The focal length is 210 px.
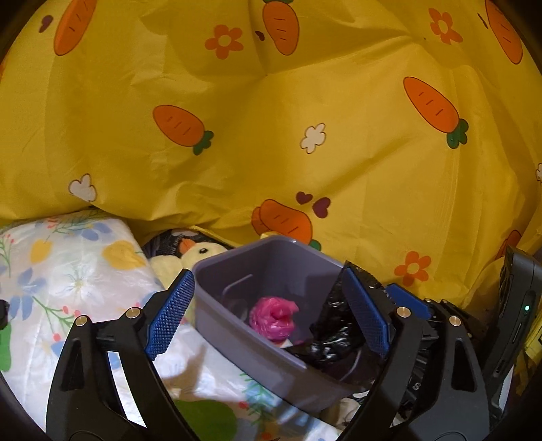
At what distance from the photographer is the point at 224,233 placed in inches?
22.73

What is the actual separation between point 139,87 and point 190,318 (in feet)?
1.429

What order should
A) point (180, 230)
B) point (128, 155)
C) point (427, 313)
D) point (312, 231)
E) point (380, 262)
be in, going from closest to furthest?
point (427, 313) < point (128, 155) < point (380, 262) < point (312, 231) < point (180, 230)

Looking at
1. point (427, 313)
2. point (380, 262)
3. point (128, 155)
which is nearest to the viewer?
point (427, 313)

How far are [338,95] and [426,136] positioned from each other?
203 millimetres

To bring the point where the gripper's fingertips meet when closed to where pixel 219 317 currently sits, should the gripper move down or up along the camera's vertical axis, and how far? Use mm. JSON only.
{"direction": "down", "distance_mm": 64}

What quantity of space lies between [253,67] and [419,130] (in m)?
0.395

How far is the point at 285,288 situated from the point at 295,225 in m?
0.167

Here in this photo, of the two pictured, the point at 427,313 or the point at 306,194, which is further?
the point at 306,194

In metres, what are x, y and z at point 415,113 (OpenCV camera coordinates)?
(0.283, -0.199, 0.286)

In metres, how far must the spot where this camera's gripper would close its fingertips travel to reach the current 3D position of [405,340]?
0.094

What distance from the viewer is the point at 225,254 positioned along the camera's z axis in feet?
0.871

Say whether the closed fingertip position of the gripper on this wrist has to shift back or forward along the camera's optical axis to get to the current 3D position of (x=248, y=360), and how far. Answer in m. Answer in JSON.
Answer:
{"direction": "forward", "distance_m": 0.045}

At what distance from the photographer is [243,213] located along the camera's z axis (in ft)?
1.778

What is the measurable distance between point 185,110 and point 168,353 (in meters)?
0.450

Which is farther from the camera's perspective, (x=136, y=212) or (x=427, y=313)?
(x=136, y=212)

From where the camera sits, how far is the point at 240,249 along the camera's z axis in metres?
0.293

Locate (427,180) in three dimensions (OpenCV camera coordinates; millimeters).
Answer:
(307, -69, 307)

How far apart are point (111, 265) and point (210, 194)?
341mm

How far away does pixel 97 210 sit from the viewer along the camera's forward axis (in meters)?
0.333

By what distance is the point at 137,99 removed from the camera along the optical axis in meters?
0.309

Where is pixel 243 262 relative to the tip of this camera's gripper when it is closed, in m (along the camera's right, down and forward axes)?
(-0.038, 0.034, 0.174)

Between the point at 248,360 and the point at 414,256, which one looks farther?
the point at 414,256

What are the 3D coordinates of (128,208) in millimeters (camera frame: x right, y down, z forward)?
(-303, -16, 374)

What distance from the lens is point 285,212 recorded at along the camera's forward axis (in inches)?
18.98

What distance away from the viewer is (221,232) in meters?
0.579

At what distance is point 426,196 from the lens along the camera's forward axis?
0.314m
